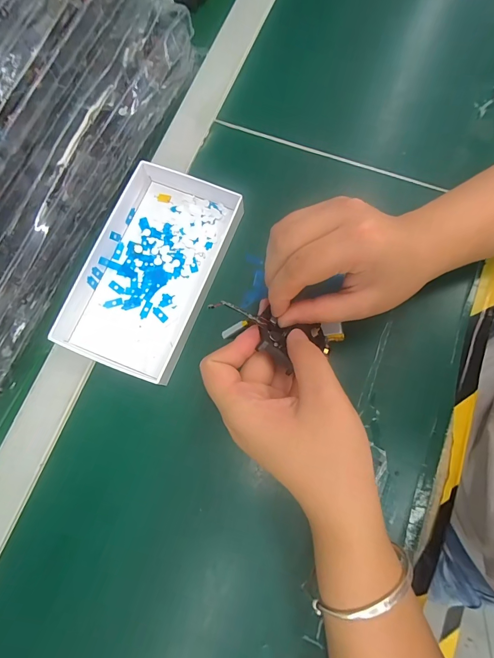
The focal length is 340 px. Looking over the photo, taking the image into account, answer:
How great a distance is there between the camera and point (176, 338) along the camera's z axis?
0.30m

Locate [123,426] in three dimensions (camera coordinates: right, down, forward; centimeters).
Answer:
(-16.3, 12.9, 46.1)

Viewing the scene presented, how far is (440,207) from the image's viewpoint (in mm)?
246

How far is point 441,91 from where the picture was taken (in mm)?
339

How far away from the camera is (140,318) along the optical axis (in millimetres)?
303

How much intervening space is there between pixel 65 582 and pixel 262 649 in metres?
0.24

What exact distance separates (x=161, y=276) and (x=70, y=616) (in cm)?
34.7

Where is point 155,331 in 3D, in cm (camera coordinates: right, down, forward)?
(-7.8, 0.3, 30.0)

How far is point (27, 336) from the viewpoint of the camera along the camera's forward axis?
0.31 metres

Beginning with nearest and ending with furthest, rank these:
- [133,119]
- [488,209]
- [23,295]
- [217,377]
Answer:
[217,377]
[488,209]
[23,295]
[133,119]

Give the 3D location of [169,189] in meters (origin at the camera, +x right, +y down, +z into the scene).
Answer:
(-0.073, -0.131, 0.328)

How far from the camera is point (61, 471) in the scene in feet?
1.40

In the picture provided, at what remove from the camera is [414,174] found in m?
0.36

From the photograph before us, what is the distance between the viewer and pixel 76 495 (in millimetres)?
416

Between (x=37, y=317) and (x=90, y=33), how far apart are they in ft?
0.75

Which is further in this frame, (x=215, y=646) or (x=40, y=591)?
(x=40, y=591)

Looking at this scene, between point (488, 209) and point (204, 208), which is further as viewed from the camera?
point (204, 208)

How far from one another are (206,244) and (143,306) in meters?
0.08

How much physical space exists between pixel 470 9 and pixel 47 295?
0.52m

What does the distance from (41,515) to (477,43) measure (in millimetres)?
691

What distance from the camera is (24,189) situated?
0.26 metres

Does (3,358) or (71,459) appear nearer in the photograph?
(3,358)

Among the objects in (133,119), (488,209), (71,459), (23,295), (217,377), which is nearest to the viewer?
(217,377)
